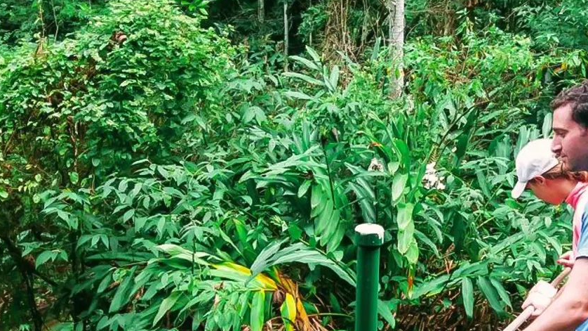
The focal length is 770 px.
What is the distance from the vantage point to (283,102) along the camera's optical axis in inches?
250

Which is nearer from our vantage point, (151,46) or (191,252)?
(191,252)

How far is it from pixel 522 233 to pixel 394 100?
2296mm

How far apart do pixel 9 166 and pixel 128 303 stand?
1.16m

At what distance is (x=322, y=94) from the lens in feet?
18.7

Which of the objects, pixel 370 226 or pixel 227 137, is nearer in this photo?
pixel 370 226

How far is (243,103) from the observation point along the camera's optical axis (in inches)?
239

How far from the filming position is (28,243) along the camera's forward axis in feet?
16.3

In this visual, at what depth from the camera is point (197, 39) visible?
17.7ft

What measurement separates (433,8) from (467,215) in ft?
21.6

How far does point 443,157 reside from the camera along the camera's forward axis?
5532 mm

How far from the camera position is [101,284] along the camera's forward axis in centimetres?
466

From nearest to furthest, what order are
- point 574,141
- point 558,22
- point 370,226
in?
point 370,226 < point 574,141 < point 558,22

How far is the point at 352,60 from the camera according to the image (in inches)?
411

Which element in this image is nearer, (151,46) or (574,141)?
(574,141)

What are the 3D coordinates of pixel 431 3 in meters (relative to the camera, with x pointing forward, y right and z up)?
(10.85, 1.96, 2.29)

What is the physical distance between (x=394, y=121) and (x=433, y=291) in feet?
4.40

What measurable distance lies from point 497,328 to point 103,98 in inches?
115

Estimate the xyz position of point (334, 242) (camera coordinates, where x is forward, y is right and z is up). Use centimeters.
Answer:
(433, 23, -44)

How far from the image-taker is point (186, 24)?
5.43 meters

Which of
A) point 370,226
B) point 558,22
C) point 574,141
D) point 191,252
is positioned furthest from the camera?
point 558,22

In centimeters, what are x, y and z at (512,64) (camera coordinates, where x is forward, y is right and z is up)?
(623, 180, 83)

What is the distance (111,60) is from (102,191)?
88 centimetres
